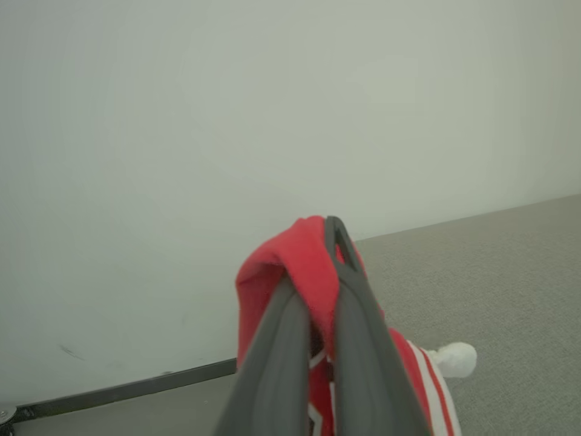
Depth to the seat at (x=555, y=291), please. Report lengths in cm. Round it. 37
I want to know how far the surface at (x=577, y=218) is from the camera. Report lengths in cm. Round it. 54
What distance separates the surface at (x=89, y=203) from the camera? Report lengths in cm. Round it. 59
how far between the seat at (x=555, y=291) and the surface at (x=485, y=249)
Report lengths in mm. 127
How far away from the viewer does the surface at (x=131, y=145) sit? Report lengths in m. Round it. 0.57
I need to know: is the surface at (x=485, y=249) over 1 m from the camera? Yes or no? no
